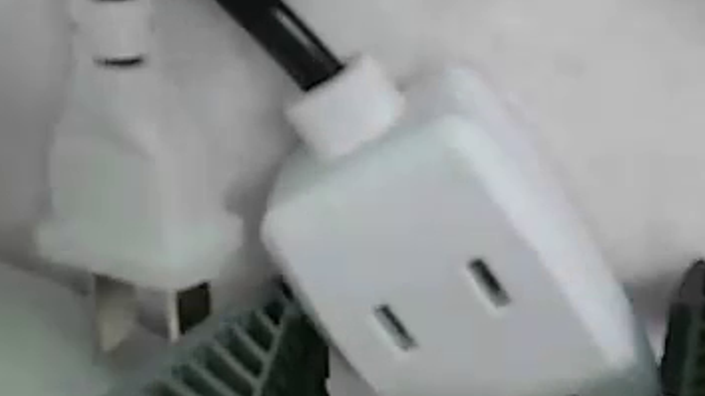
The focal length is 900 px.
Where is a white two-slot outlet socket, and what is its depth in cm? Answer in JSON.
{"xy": [459, 301], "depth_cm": 10.9}
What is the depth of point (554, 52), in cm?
10.5
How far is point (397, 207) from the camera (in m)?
0.104
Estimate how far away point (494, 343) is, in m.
0.112
